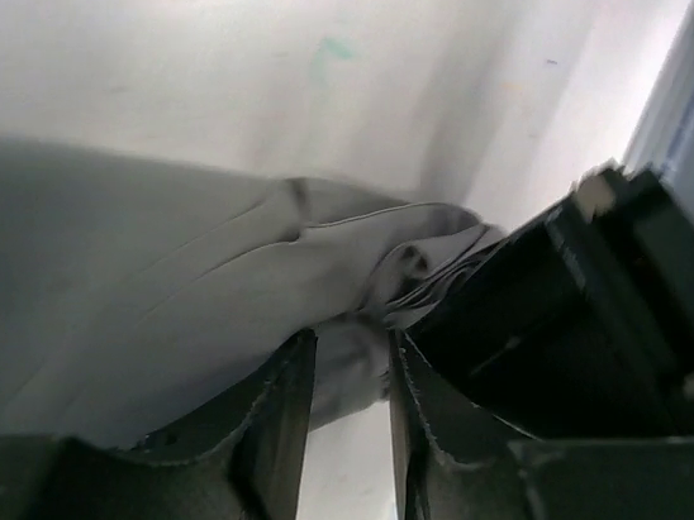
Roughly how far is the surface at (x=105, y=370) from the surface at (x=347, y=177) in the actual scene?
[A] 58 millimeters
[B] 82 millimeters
[B]

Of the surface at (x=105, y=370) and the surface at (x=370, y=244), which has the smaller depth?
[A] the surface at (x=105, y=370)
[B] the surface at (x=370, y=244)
[A]

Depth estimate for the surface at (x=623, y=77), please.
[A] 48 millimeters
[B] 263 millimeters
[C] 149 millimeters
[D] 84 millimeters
[B]

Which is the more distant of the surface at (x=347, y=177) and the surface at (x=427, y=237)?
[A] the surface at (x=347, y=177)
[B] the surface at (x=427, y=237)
[B]

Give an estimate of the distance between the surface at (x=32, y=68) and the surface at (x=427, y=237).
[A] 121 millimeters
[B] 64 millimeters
[A]

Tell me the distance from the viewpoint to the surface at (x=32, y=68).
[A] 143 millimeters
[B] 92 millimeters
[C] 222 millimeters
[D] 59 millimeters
[B]

